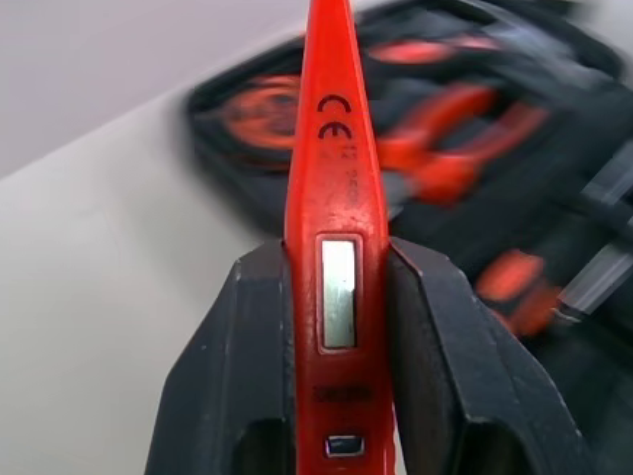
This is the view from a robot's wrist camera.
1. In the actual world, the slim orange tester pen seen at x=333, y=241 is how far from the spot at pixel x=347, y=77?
3.0 cm
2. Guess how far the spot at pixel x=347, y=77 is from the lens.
10.0 cm
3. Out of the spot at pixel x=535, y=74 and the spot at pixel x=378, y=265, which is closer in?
The spot at pixel x=378, y=265
